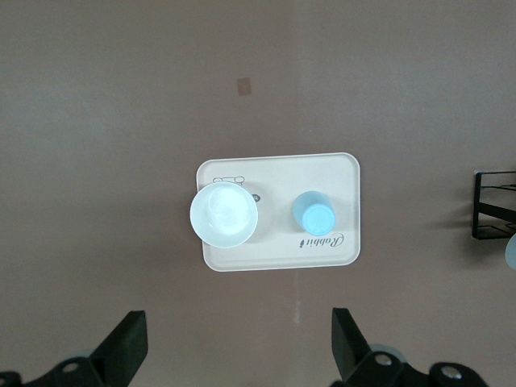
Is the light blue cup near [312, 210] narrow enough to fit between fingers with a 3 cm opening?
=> No.
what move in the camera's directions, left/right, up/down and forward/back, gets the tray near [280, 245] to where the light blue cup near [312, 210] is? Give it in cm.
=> Right 4.7 cm, up 7.4 cm, back 10.1 cm.
